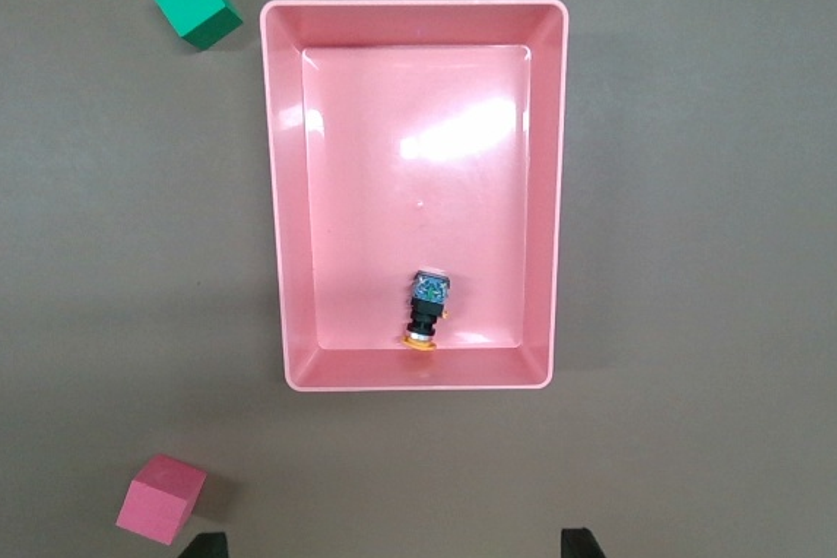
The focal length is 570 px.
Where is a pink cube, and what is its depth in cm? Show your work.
Position in the image: (164, 490)
Edge pixels: (130, 485), (191, 511)
Apparent size = sqrt((191 - 130)^2 + (511 - 485)^2) = 66 px
Physical size ≈ 6.7 cm
Depth = focal length * physical size / apparent size = 570 * 6.7 / 66 = 57.9 cm
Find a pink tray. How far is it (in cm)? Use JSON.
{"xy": [415, 111], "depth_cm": 54.6}
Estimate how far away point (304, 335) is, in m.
0.557
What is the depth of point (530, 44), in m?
0.520
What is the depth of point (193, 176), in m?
0.562
